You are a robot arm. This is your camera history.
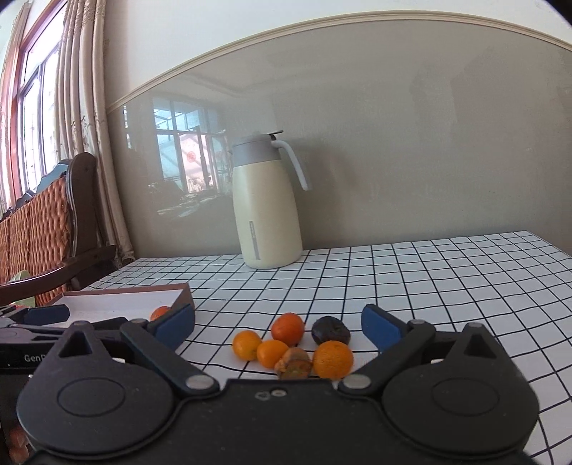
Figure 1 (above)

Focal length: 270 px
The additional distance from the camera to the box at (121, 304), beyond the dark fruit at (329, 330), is 16 centimetres.
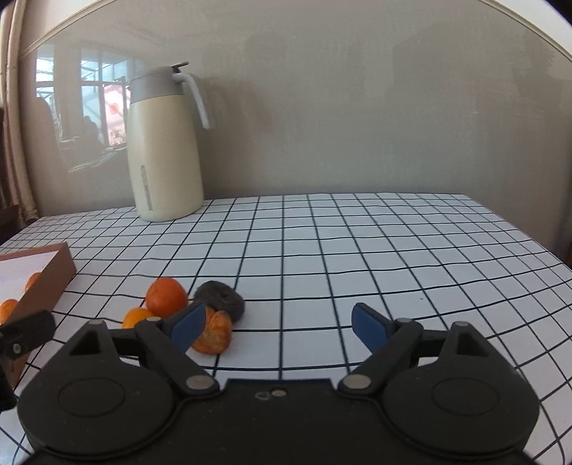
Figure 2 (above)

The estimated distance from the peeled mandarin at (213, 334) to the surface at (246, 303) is 7 centimetres.
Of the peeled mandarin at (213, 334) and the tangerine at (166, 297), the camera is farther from the tangerine.
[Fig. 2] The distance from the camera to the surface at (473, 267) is 26 centimetres.
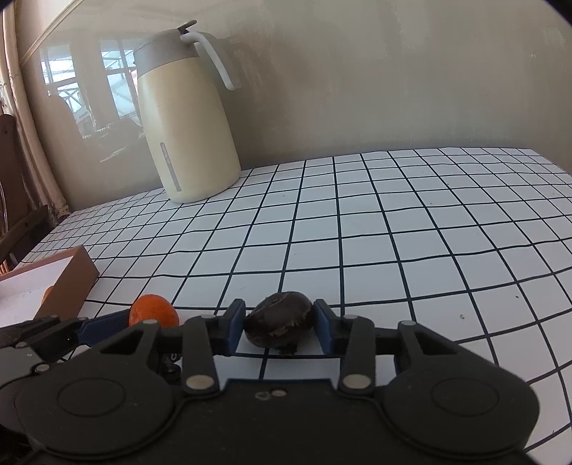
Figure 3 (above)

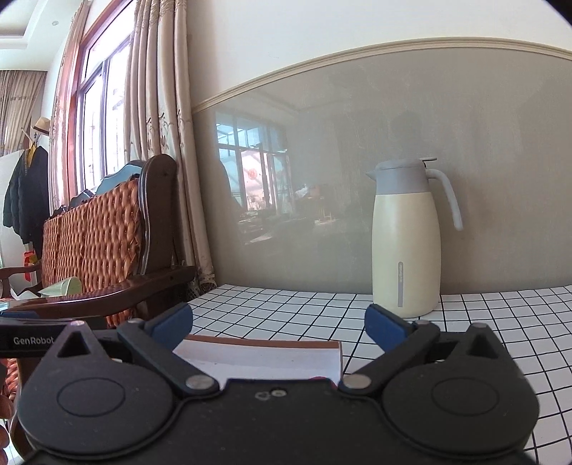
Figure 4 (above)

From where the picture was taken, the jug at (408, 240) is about 40 centimetres away.
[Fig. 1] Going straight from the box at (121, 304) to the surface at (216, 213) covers 36 centimetres.
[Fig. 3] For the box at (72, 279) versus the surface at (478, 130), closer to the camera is the box at (72, 279).
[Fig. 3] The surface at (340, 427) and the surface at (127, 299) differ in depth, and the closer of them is the surface at (340, 427).
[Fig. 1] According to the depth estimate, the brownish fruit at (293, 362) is 23 centimetres from the camera.
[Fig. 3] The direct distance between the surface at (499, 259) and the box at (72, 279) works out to 41 centimetres.
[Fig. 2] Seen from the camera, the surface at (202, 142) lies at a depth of 50 centimetres.
